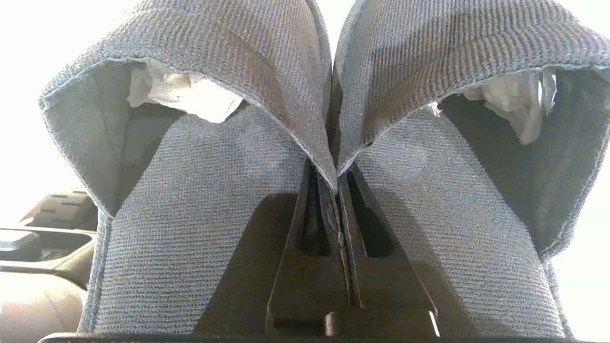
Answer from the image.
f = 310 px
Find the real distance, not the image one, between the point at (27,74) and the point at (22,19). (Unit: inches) 2.9 in.
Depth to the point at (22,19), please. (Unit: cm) 42.8 cm.
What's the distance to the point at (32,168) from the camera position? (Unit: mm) 495 mm.
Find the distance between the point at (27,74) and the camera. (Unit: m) 0.450 m.
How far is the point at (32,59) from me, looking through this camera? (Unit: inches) 17.5 in.
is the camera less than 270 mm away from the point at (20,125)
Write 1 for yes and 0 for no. 0
